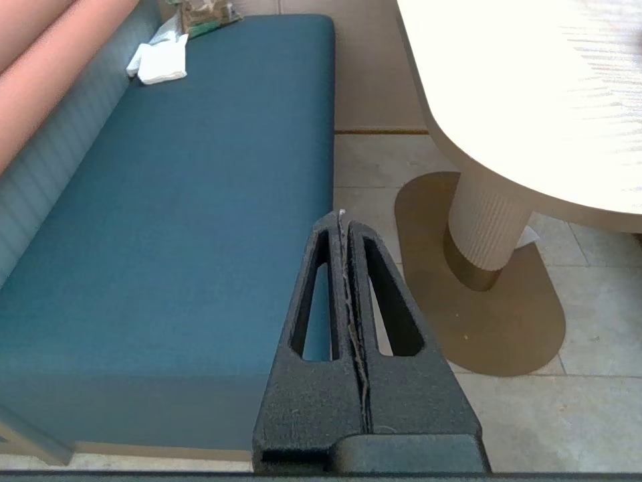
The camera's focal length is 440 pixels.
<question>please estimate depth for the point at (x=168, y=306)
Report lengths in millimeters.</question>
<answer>577</answer>
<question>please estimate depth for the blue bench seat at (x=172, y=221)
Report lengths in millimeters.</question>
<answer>691</answer>
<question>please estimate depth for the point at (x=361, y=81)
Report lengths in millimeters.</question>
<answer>1543</answer>
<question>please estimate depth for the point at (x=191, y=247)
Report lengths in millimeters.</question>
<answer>654</answer>
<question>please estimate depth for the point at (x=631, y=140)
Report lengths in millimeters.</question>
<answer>395</answer>
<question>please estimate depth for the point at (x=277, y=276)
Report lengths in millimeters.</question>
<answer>620</answer>
